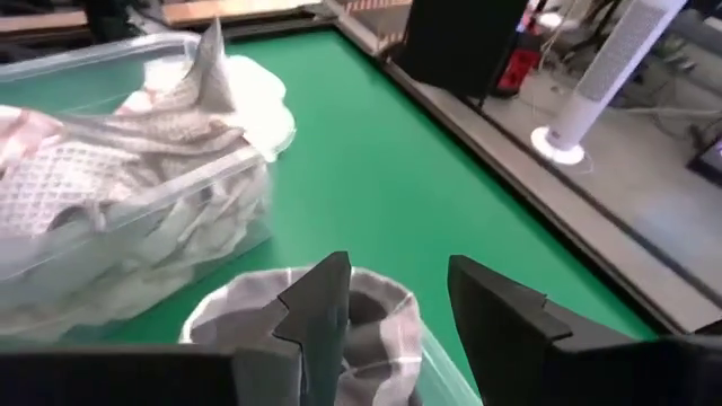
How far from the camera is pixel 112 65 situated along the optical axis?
304 mm

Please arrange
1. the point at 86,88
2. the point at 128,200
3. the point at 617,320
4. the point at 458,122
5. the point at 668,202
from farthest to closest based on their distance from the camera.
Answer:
the point at 668,202 → the point at 458,122 → the point at 617,320 → the point at 86,88 → the point at 128,200

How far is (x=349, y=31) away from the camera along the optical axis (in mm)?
685

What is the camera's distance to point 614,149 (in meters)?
2.110

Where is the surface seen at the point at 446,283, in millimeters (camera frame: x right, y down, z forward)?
(85, 84, 387)

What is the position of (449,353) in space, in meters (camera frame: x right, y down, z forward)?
(0.078, 0.139, 0.340)

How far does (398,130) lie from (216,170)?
0.343 meters

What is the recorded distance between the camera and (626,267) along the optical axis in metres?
1.536

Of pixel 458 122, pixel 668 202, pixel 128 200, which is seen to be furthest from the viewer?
pixel 668 202

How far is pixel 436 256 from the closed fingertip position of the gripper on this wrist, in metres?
0.308

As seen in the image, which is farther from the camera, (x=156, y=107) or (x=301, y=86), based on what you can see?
(x=301, y=86)

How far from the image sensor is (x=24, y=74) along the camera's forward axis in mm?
274

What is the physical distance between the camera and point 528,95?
236.3cm

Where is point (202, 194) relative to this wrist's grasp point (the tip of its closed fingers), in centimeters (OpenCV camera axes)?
(-12.3, -2.5, 14.2)

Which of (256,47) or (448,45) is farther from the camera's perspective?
(448,45)

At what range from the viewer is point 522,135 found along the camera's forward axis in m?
2.058

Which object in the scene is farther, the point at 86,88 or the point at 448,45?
the point at 448,45

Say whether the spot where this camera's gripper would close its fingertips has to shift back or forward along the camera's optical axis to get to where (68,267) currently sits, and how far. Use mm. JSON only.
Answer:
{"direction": "forward", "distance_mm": 106}

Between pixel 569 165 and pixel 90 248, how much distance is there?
214.7 cm

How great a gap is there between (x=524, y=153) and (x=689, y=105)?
4.582 feet

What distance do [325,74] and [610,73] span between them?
1633 mm

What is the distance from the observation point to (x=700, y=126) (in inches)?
90.23

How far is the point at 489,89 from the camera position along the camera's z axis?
83.30 inches

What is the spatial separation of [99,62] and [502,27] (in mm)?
1930

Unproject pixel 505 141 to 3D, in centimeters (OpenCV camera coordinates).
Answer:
(77.2, -34.6, 200.6)

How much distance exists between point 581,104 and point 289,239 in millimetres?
1899

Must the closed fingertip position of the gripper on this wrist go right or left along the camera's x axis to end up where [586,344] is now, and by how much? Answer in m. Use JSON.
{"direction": "right", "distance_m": 0.024}
